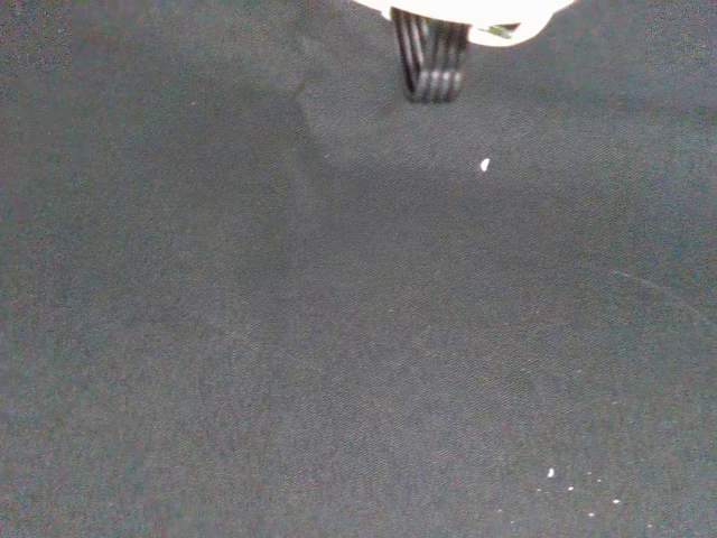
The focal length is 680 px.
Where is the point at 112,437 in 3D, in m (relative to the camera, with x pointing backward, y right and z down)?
(-0.253, -0.091, 0.062)

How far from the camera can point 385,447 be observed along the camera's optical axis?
25.1cm

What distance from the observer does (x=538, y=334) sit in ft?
0.811

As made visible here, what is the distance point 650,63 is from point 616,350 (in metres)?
0.102

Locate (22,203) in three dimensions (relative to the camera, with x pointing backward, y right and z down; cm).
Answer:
(-24.9, -12.2, -2.4)

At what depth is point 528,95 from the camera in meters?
0.243

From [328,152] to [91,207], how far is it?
8.8 centimetres

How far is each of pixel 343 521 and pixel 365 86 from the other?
158 mm

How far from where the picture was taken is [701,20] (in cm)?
24.0

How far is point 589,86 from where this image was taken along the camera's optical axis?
242 millimetres

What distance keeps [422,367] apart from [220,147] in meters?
0.108

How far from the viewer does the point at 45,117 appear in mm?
247

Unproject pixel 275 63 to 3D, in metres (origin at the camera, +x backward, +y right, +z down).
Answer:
(-0.244, -0.031, -0.074)

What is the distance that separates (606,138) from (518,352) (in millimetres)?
82

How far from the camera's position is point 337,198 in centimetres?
24.7

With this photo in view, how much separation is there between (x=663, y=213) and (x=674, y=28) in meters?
0.064

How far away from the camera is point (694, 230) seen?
0.244 metres

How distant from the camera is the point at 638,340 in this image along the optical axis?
9.71 inches
